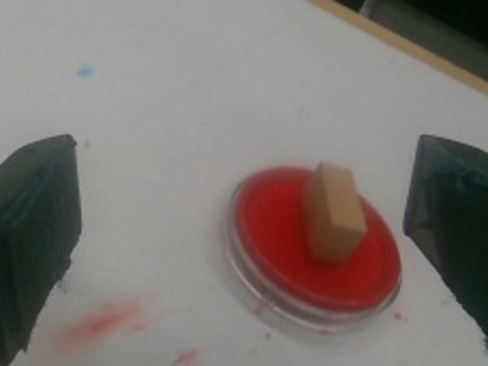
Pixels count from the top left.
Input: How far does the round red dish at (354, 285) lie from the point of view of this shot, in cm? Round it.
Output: Maybe 18 centimeters.
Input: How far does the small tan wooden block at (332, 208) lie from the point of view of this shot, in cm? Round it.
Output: Maybe 18 centimeters.
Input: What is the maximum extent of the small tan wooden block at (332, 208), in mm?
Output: Estimated 39 millimeters.
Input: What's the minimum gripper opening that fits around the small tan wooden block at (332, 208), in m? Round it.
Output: I'd say 0.02 meters.
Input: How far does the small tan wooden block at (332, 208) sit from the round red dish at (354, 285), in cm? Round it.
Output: About 3 centimeters apart.
